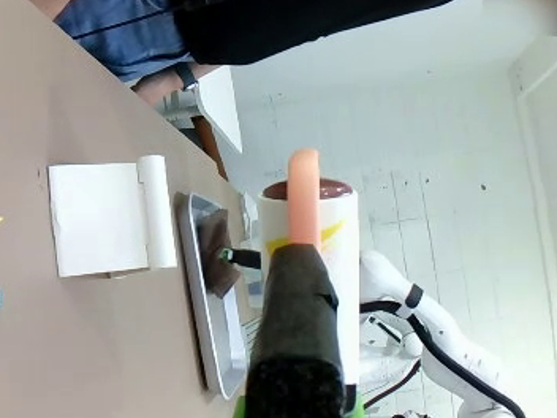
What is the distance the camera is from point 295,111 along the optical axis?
444.6cm

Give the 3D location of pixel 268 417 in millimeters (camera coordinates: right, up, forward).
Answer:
(-2, -37, 99)

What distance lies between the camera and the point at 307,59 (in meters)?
4.163

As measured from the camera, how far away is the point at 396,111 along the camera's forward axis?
170.24 inches

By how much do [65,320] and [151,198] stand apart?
0.136 meters

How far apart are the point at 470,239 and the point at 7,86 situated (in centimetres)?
405.1

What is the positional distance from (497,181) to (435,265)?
789 mm

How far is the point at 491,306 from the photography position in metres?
4.028

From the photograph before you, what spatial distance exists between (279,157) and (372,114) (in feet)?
2.597

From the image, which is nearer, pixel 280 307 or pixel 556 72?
pixel 280 307

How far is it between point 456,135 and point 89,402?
409.4 centimetres

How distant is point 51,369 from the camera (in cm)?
43.9

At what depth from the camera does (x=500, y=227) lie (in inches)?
160.63

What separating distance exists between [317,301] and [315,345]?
18 mm

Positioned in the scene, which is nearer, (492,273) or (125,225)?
(125,225)

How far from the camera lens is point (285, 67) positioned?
13.994 feet

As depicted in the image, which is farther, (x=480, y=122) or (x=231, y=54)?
(x=480, y=122)

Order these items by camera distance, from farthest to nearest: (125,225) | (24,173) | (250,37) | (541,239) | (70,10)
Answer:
(541,239) → (250,37) → (70,10) → (125,225) → (24,173)

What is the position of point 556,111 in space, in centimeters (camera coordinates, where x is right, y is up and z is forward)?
(182.3, 65.4, 345.6)

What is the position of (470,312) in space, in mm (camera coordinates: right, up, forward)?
(1428, -752, 4057)

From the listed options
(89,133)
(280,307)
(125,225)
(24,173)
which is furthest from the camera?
(89,133)

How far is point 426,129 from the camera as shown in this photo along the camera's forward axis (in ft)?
14.011

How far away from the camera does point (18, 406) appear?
378mm
